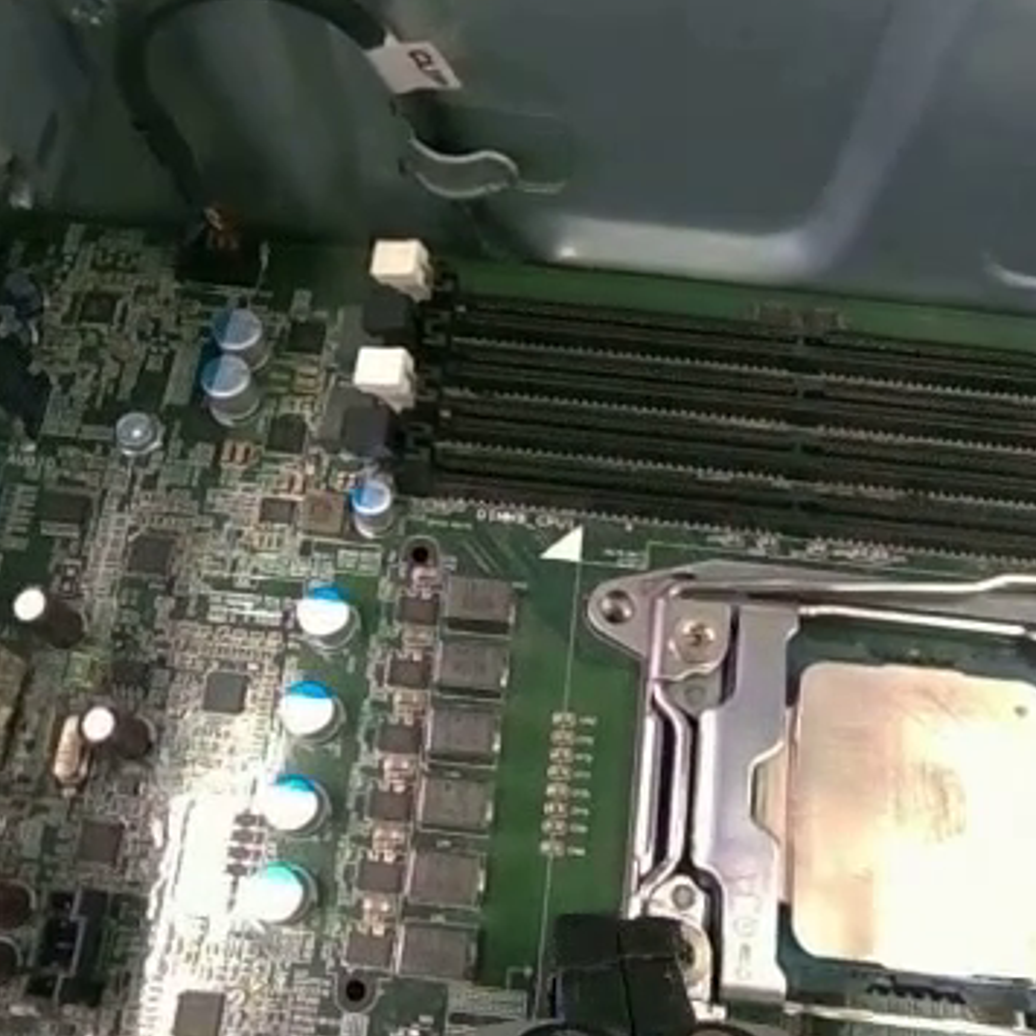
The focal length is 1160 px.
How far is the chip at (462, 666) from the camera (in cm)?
16.6
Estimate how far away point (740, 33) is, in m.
0.16
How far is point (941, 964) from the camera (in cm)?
15.9
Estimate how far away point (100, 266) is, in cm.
20.4
